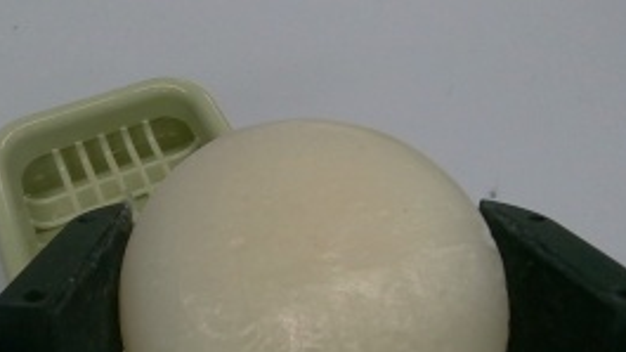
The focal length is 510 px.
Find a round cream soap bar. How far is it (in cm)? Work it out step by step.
Pixel: (315, 298)
Opposite edges: (121, 304), (506, 304)
Apparent span = 506 - 121 = 385 px
Physical span ≈ 5.9 cm
Distance from the camera = focal length × physical span / apparent span = 510 × 5.9 / 385 = 7.8 cm
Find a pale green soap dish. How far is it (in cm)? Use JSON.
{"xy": [81, 157], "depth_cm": 19.0}
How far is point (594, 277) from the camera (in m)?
0.07
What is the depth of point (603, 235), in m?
0.21
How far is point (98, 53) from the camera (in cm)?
24.4
